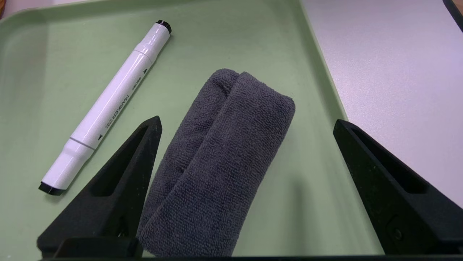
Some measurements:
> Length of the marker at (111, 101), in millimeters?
153 mm
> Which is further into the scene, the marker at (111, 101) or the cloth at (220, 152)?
the marker
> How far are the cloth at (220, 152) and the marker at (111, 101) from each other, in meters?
0.099 m
